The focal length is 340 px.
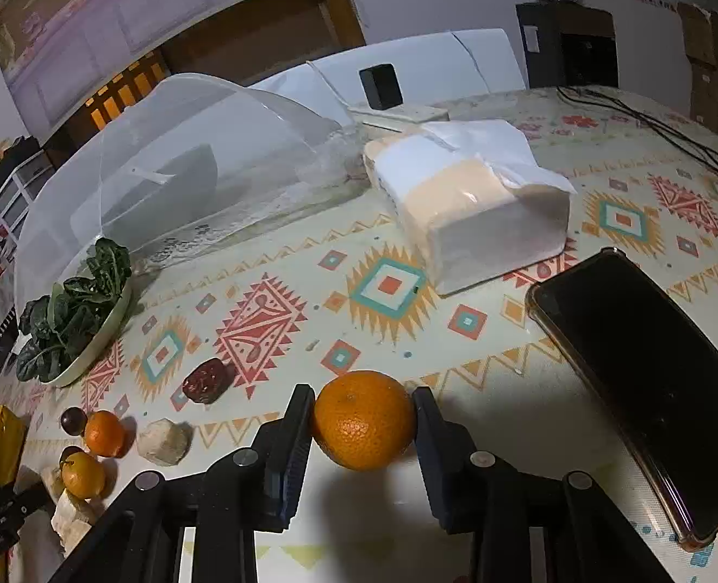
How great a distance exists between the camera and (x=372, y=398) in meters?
0.10

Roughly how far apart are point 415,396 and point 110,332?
1.022 feet

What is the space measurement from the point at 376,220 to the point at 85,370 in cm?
32.4

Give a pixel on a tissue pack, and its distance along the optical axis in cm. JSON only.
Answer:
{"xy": [473, 204], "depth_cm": 14.9}

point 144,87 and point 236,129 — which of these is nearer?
point 236,129

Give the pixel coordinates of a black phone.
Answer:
(647, 400)

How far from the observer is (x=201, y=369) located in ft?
0.58

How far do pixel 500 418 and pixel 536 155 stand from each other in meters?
0.27

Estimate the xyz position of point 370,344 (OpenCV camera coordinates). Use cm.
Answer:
(0.6, 2.8, 17.7)

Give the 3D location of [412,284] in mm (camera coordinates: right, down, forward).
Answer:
(32, -4, 200)

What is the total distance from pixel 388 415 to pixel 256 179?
0.27m

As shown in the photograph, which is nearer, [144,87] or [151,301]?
[151,301]

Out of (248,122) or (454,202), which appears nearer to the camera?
(454,202)

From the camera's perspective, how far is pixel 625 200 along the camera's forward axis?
19.8 centimetres

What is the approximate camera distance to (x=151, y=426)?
156 mm

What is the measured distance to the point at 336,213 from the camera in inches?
11.50

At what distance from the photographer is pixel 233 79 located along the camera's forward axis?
1.09 metres

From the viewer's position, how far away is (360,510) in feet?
0.38

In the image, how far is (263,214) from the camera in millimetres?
298
